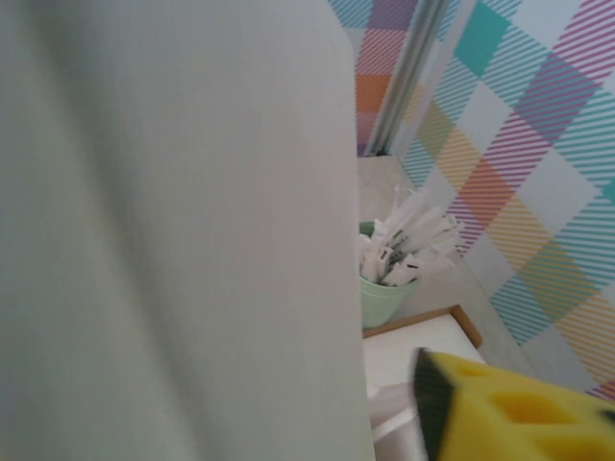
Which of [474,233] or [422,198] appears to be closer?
[422,198]

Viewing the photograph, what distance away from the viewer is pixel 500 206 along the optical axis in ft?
1.96

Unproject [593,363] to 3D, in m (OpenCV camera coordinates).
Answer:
(0.375, 0.170, 0.483)

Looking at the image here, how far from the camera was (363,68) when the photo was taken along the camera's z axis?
0.74m

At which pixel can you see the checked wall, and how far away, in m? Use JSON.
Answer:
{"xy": [538, 144], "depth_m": 0.523}

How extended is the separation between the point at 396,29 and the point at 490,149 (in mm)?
289

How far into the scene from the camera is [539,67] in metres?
0.51

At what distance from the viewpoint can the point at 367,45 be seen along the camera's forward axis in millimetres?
704

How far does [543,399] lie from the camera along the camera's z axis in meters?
0.07

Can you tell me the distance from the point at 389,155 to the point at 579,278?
1.609ft

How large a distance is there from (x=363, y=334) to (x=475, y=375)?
1.443 feet

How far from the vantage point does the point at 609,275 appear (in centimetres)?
45.2

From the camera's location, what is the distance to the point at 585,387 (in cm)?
49.6

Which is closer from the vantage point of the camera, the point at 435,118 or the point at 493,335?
the point at 493,335

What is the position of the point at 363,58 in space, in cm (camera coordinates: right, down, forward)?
(11.7, -33.4, 72.2)

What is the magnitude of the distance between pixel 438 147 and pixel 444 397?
0.72m

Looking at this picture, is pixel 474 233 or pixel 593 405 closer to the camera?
pixel 593 405

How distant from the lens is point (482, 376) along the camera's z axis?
0.07 m
